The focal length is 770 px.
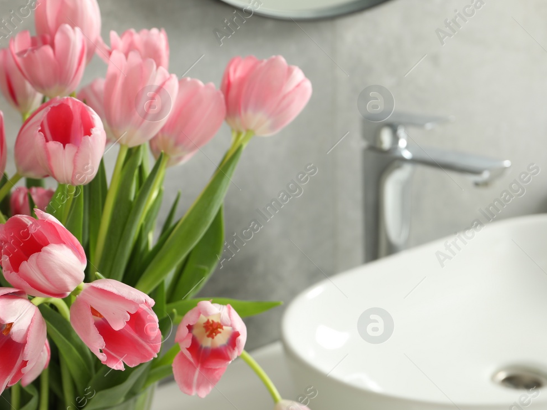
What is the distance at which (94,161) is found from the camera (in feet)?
1.38

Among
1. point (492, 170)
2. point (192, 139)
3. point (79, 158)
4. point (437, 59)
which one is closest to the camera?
point (79, 158)

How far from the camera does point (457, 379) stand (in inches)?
34.2

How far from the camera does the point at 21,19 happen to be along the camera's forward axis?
73cm

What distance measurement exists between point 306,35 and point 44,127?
0.57m

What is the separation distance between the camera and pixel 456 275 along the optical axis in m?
1.00

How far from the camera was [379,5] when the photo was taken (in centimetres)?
97

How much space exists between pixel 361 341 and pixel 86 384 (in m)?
0.43

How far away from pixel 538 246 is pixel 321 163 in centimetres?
34

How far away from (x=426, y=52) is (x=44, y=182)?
64 cm

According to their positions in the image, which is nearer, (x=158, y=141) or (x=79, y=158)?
(x=79, y=158)

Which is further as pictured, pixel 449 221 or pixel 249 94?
pixel 449 221

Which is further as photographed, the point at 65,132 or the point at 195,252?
the point at 195,252

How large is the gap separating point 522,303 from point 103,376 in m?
0.67

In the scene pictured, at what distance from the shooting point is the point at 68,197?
46 centimetres

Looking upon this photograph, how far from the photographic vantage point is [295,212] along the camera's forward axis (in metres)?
1.00

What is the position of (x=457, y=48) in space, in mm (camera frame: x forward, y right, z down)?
(1114, 265, -226)

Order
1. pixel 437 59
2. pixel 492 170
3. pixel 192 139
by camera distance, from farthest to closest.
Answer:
pixel 437 59
pixel 492 170
pixel 192 139

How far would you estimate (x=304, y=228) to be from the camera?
1.01 metres

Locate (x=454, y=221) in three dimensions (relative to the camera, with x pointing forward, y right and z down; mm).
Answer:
(1188, 279, 25)

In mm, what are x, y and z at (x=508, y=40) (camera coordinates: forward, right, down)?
(1170, 355, -249)

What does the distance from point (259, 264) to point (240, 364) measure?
129mm

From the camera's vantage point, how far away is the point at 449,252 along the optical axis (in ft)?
3.24
